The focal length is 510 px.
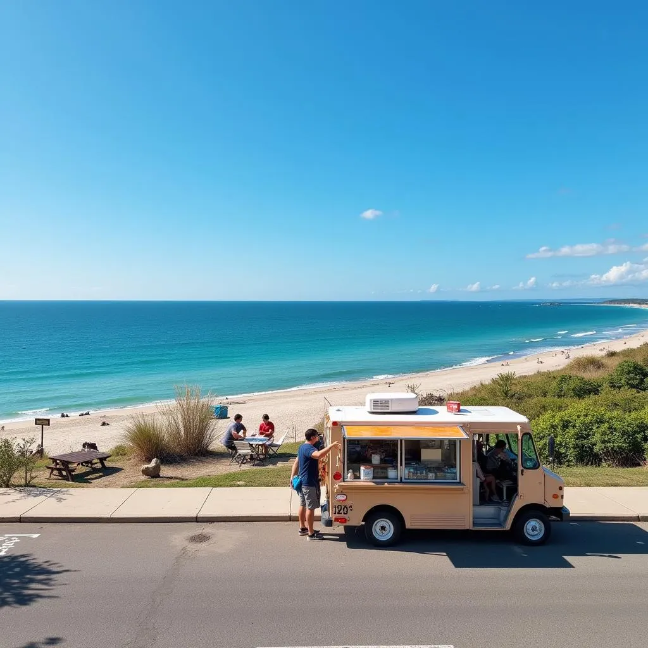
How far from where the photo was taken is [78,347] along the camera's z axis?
230 ft

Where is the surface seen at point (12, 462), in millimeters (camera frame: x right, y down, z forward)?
(-6426, 2851, 10461)

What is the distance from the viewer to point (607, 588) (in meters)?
6.31

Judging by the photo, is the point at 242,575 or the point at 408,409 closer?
the point at 242,575

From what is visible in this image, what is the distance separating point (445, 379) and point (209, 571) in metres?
37.1

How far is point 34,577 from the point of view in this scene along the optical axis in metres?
6.50

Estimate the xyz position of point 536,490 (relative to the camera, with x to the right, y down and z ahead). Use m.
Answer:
(3.14, 2.45, 7.48)

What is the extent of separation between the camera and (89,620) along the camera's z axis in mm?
5496

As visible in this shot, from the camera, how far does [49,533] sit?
8.09 meters

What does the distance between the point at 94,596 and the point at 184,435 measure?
310 inches

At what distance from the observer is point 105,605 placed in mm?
5809

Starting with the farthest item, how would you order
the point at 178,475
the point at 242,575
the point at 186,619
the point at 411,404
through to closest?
the point at 178,475, the point at 411,404, the point at 242,575, the point at 186,619

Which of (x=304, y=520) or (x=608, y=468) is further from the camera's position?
(x=608, y=468)

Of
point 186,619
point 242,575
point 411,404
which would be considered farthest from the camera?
point 411,404

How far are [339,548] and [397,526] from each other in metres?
0.93

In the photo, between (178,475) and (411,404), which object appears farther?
(178,475)

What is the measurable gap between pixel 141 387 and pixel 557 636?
39917 mm

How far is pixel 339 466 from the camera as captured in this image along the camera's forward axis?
7477 millimetres

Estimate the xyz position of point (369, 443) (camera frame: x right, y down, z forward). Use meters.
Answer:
(0.68, 1.79, 7.57)

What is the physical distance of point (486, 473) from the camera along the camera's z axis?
317 inches

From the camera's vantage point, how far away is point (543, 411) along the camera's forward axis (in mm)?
17094

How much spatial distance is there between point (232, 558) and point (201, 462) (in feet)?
21.5

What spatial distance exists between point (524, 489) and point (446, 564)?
63.9 inches
